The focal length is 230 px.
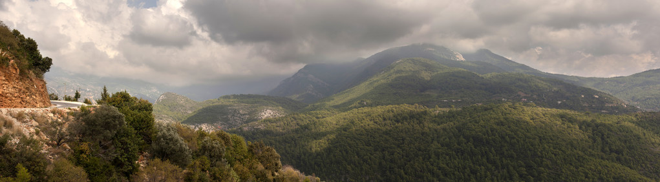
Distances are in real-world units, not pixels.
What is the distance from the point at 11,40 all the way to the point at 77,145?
14.5 m

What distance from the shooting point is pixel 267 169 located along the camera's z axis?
6322 cm

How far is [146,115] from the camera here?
109 ft

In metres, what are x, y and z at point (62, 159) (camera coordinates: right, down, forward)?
(-21.96, 5.60, 19.23)

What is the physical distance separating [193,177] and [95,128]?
41.6 ft

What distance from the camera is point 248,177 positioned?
46.9 metres

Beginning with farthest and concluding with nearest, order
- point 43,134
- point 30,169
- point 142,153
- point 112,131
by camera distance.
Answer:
point 142,153 → point 112,131 → point 43,134 → point 30,169

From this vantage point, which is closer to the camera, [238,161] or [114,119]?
[114,119]

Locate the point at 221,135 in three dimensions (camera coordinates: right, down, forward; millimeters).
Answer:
(-25341, 10333, 54688)

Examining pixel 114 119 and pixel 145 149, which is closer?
pixel 114 119

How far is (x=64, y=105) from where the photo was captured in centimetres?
3030

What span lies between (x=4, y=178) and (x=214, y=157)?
2768 cm

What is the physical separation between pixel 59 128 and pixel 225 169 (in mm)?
21032

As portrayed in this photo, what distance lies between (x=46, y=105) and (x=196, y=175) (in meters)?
18.2

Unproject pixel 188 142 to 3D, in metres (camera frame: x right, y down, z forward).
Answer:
(-24.67, 9.07, 40.84)

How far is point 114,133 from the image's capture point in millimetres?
24906

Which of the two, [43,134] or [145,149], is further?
[145,149]

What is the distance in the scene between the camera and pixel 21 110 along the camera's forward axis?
2078 cm

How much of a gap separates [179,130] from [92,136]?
19408mm

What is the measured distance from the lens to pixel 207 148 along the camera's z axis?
40.6 m

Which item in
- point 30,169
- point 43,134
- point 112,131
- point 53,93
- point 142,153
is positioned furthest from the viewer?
point 53,93

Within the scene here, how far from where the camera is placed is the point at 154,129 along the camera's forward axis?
109 ft

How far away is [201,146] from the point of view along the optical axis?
133 ft
